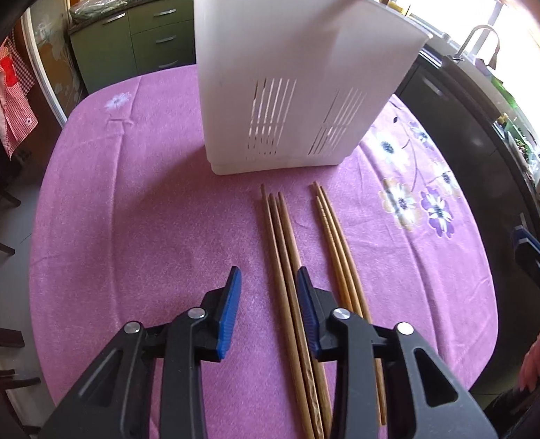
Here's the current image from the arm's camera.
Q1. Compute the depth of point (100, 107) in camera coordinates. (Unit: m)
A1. That's 0.201 m.

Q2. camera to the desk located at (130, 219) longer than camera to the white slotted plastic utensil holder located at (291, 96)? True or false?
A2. True

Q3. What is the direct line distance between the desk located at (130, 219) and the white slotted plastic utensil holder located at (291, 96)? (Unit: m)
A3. That's roughly 0.153 m.

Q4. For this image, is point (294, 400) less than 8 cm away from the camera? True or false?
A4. False

